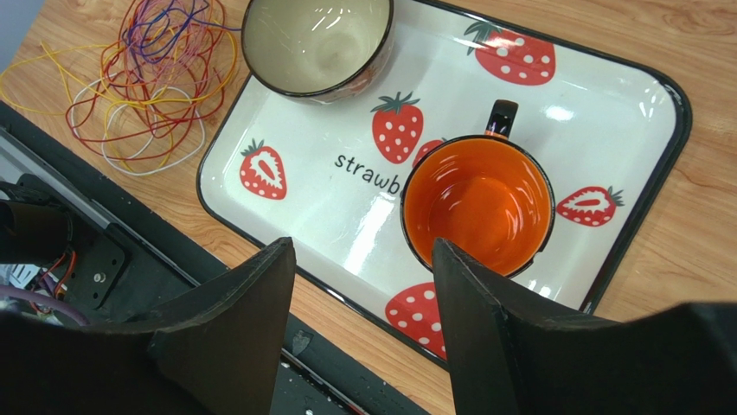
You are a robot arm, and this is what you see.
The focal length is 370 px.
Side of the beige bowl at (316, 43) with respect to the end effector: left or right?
Left

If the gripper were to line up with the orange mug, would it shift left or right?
Right

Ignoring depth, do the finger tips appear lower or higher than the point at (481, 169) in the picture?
Lower

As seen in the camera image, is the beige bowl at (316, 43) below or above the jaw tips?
Above

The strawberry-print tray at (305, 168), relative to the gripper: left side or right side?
Left

